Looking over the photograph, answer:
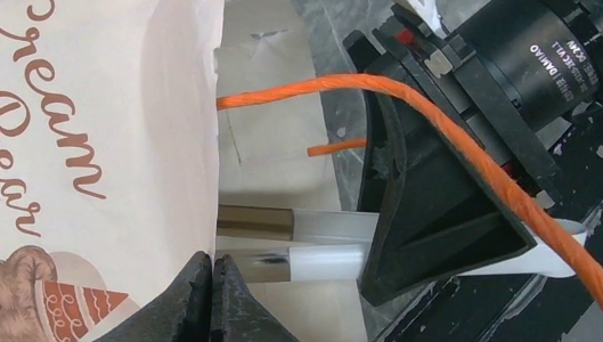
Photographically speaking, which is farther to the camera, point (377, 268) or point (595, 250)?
point (595, 250)

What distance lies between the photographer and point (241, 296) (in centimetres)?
10.3

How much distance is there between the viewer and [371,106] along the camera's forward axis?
0.256 metres

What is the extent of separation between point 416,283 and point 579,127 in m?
0.292

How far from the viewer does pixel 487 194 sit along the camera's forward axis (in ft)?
0.704

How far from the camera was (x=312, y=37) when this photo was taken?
39.3 centimetres

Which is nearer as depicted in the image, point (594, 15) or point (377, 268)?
point (594, 15)

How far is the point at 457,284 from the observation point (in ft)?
1.345

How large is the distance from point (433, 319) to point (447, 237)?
0.638ft

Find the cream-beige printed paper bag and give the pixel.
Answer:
(94,120)

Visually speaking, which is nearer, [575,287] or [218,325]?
[218,325]

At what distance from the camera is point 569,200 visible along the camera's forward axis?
0.444m

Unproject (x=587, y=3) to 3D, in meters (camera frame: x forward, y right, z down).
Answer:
(0.199, 0.104, -0.061)

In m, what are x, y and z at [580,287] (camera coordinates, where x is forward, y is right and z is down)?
(0.437, 0.230, 0.098)

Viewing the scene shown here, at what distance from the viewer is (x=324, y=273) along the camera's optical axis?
0.837 feet

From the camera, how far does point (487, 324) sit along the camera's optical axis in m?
0.410

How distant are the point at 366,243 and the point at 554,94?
0.106 meters
